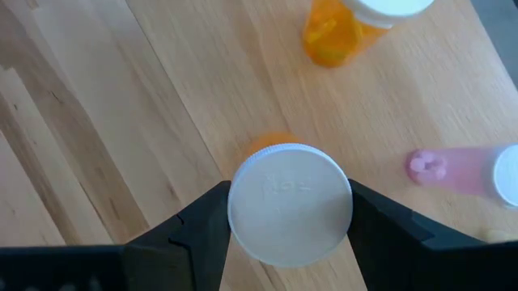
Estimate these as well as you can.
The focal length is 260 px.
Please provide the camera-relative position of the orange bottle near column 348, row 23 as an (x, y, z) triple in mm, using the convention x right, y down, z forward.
35, -52, 109

